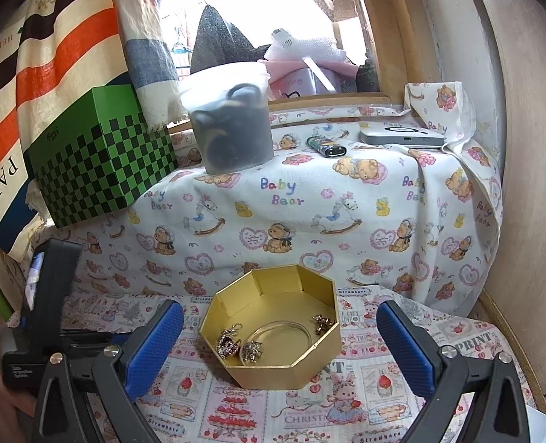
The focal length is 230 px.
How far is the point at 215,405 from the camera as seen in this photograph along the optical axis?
0.467ft

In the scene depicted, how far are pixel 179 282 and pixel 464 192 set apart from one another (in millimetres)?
351

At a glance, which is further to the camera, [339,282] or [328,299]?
[339,282]

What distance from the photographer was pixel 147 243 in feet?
0.812

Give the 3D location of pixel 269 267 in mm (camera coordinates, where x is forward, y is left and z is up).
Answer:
(242, 4, -49)

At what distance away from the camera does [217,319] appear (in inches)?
8.32

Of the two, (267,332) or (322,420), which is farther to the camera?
(267,332)

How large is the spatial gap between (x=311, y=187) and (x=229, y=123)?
0.313 ft

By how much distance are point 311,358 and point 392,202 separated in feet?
0.513

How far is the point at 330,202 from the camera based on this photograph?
19.9cm

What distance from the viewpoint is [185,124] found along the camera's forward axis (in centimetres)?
31.6

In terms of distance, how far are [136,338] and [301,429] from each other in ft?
0.447

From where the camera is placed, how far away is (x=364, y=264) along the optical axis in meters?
0.236

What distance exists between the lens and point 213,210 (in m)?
0.223

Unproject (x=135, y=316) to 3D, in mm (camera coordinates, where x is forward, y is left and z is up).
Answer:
(252, 187, -125)

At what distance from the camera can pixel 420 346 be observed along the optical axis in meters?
0.062

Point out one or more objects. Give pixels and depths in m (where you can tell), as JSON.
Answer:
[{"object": "green checkered box", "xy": [104, 166], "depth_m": 0.180}, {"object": "thin bangle", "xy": [281, 329]}, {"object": "dark charm", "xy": [229, 345], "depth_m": 0.194}, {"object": "gold octagonal box", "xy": [277, 375], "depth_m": 0.137}]

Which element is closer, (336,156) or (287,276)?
(336,156)
